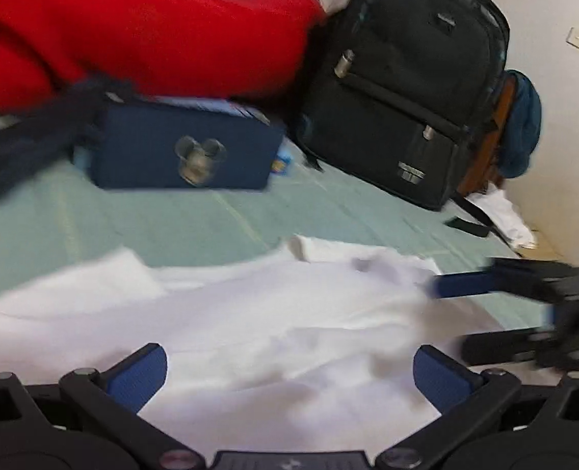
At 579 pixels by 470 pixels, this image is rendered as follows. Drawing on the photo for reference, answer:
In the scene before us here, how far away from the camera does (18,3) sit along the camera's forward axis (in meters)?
0.266

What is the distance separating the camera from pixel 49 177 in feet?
0.946

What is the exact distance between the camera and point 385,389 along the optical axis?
226mm

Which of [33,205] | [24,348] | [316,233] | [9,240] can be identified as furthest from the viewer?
[316,233]

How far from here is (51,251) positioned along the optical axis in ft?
0.744

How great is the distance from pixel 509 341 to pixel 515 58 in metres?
1.759

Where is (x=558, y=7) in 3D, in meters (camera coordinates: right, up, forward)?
(1.204, 1.057, 1.152)

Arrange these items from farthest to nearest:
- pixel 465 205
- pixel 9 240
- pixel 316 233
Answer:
pixel 465 205
pixel 316 233
pixel 9 240

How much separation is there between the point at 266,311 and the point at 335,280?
0.076 metres

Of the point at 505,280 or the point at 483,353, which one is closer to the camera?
the point at 483,353

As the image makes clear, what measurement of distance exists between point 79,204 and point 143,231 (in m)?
0.063

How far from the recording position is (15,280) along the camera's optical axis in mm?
193

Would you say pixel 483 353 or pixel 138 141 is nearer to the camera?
pixel 483 353

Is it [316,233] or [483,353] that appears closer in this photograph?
[483,353]

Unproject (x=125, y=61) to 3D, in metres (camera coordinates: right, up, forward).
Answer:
(-0.195, 0.210, 0.389)

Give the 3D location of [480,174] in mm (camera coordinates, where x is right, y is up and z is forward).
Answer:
(661, 218, 1187)

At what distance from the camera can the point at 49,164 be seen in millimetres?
302

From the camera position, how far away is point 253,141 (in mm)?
383

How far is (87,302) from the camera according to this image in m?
0.193

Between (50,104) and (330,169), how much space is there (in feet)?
1.295

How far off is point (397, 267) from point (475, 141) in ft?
1.307

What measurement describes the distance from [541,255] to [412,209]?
0.911m

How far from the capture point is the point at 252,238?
0.333m
